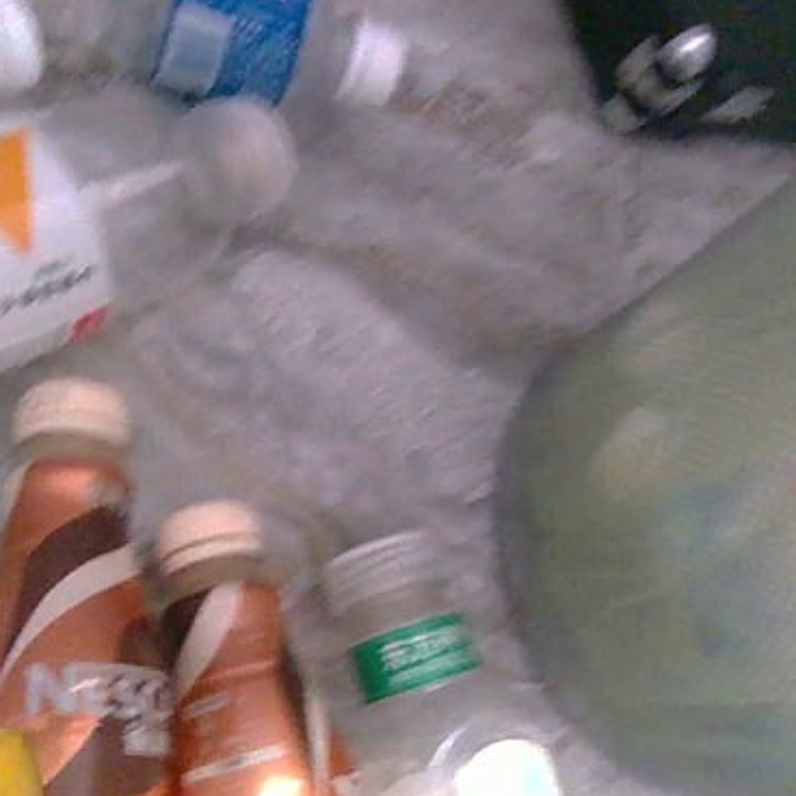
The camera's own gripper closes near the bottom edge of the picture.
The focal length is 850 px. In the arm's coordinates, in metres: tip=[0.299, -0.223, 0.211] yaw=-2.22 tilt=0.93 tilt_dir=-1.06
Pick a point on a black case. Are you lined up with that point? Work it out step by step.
Black case: at (749, 24)
Going straight down, the gripper lands at: (157, 786)
Error right in the image ≈ 0.247 m
Error up in the image ≈ 0.357 m
Image right, in the arm's axes = (cos(yaw), sin(yaw)) = (cos(-2.22), sin(-2.22)) = (-0.605, -0.797)
Image up, in the arm's axes = (-sin(yaw), cos(yaw)) = (0.797, -0.605)
Move = error right × image right + error up × image up = 0.247 × (-0.605, -0.797) + 0.357 × (0.797, -0.605) = (0.135, -0.413) m
New position = tip + move = (0.299, -0.223) + (0.135, -0.413) = (0.434, -0.636) m
Length of the move = √(0.135² + (-0.413)²) = 0.435 m
Lined up (within 0.02 m)? 0.435 ≥ 0.02, so no
